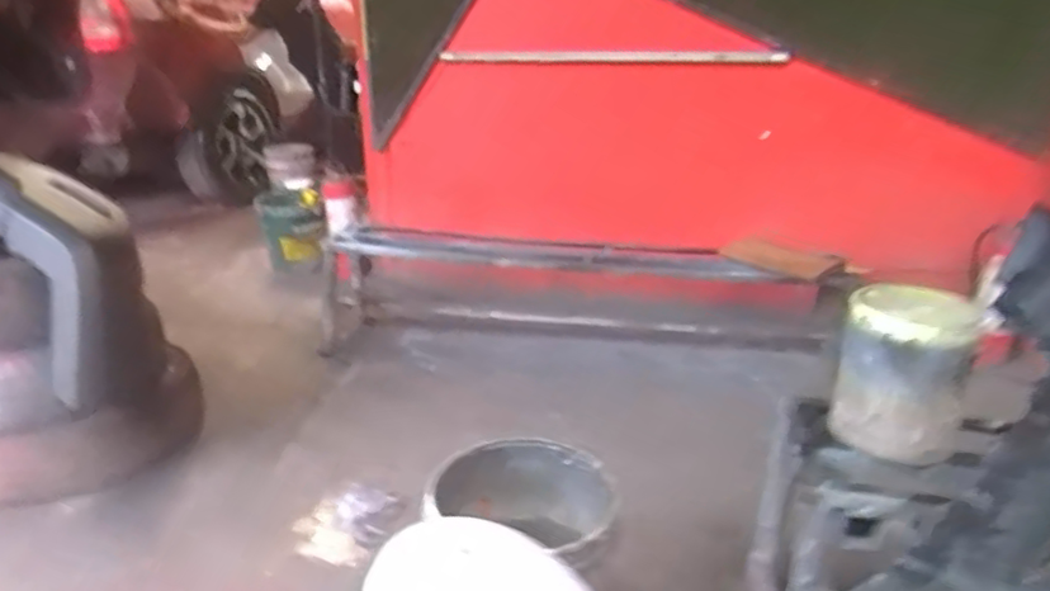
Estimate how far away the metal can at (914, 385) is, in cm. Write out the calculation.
Opposite edges: (921, 286), (886, 460)
Real size ≈ 25.3 cm
Size in pixels = √((921 - 886)² + (460 - 286)²) = 177 px
Focal length ≈ 730 px
Depth = focal length · real size / size in pixels = 730 · 25.3 / 177 = 104.3 cm
